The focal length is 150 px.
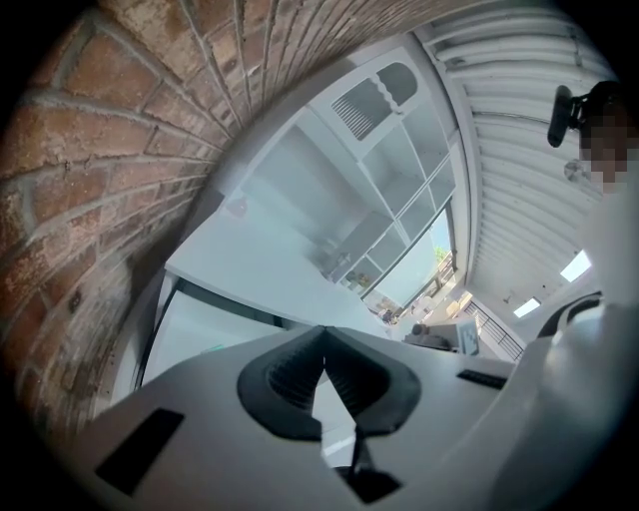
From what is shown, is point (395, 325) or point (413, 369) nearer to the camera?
point (413, 369)

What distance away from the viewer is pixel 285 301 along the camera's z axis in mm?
392

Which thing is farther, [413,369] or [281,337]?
[281,337]

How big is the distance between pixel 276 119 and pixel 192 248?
72.4cm

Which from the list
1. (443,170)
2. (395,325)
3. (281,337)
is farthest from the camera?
(395,325)

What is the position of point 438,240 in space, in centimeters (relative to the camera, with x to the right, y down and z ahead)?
(206.1, -26.7, 225.8)

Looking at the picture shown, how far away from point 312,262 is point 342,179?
0.56m

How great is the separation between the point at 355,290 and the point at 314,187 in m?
0.72

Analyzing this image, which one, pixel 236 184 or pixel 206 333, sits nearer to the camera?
pixel 206 333

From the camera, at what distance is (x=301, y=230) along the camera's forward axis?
97.5 cm

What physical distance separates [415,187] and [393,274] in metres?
1.71

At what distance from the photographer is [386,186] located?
936 millimetres

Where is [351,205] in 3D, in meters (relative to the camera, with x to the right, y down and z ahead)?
(0.209, -0.344, 0.993)

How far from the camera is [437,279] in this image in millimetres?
3105

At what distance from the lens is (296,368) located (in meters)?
0.07

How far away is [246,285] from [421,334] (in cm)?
35.9

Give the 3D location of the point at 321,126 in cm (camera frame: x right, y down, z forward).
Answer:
(0.2, -50.6, 48.5)

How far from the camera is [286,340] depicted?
0.08 metres

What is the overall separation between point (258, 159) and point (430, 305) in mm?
3278

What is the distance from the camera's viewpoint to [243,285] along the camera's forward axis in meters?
0.32

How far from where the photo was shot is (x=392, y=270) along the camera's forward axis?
7.079 ft

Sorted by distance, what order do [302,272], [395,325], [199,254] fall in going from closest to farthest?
[199,254] < [302,272] < [395,325]

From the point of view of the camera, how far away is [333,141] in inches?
21.24
